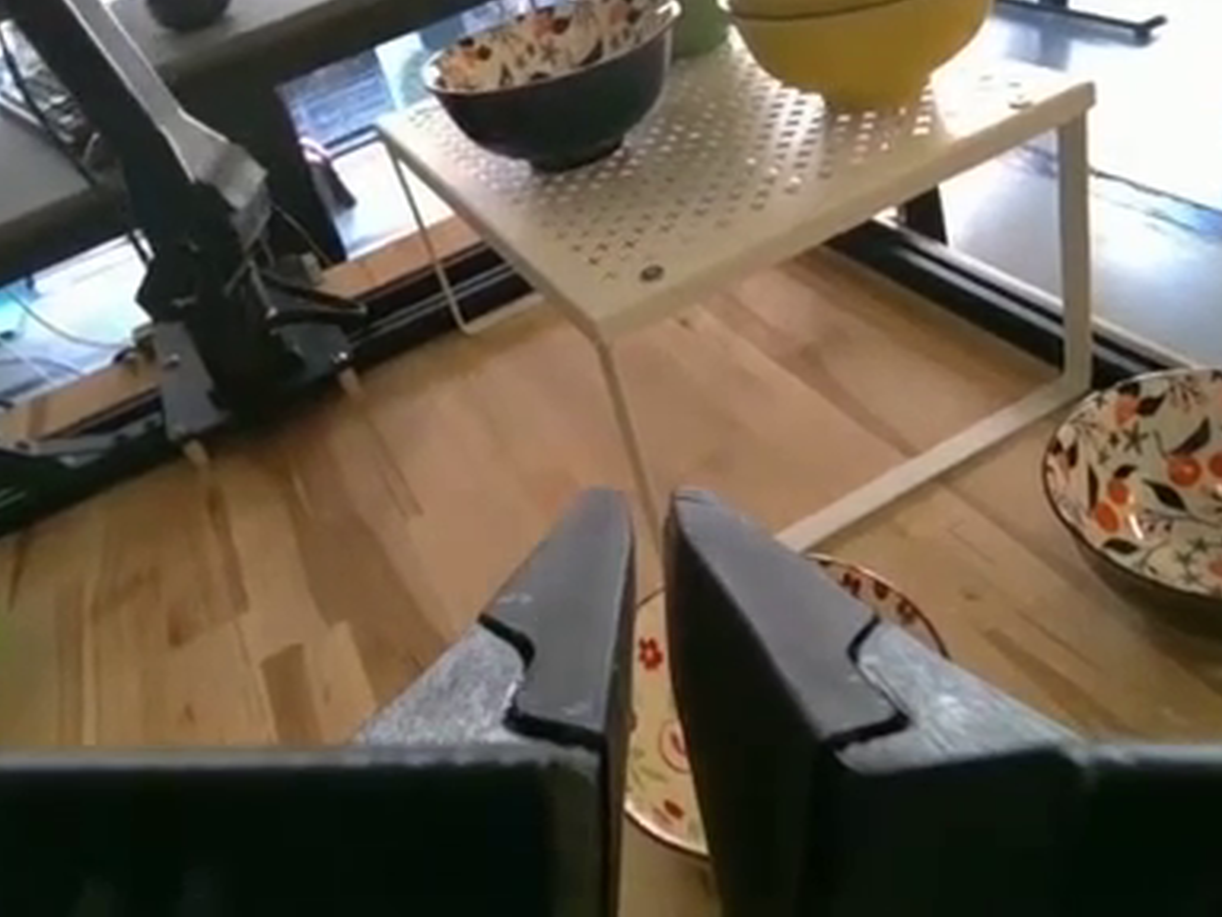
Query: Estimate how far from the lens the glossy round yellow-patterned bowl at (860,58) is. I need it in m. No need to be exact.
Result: Looking through the camera, the glossy round yellow-patterned bowl at (860,58) is about 0.41 metres away.
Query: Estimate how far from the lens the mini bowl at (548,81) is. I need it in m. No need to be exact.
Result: Looking through the camera, the mini bowl at (548,81) is about 0.43 metres away.
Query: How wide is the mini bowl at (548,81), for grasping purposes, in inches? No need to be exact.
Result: In reality, the mini bowl at (548,81) is 4 inches wide.
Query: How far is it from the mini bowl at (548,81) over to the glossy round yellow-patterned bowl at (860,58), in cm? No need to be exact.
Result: The distance from the mini bowl at (548,81) to the glossy round yellow-patterned bowl at (860,58) is 13 centimetres.
